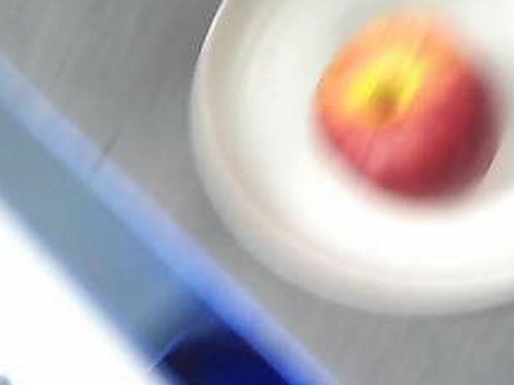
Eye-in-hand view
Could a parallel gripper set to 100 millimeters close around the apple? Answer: yes
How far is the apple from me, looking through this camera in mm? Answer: 268
